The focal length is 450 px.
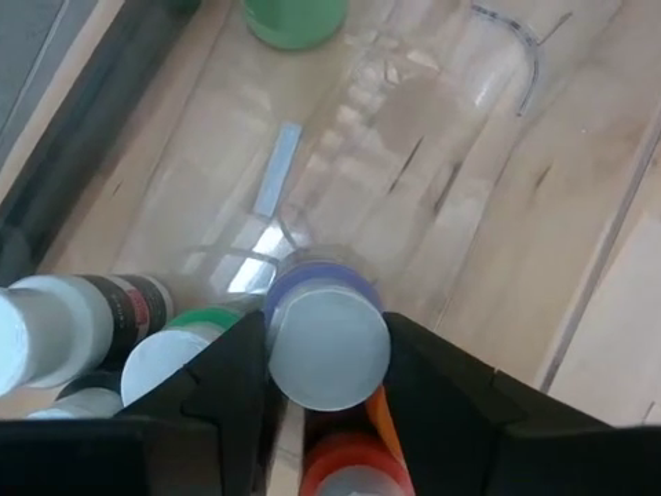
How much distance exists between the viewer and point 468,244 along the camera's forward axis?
0.208m

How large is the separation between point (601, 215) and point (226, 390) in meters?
0.201

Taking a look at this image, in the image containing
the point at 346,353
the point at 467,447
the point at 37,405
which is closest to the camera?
the point at 467,447

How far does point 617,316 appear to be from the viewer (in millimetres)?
207

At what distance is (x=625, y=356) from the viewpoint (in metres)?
0.205

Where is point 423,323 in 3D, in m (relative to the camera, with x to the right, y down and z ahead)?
(0.041, 0.034, 0.205)

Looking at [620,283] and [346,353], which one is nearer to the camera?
[346,353]

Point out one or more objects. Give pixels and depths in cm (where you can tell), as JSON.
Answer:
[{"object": "white-capped bottle", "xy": [324, 338], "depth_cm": 9.3}, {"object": "orange-bodied bottle", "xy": [351, 462]}]

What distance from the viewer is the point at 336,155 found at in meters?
0.209

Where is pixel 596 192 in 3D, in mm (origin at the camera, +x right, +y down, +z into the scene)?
(119, -25, 210)

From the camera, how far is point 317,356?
93 mm

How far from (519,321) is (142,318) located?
160 millimetres

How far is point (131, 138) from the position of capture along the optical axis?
0.207 meters

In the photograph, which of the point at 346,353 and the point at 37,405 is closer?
the point at 346,353

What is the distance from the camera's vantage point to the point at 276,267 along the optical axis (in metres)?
0.204

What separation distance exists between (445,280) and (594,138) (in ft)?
0.306

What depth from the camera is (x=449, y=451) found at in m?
0.074

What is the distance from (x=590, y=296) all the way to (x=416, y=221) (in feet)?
0.273
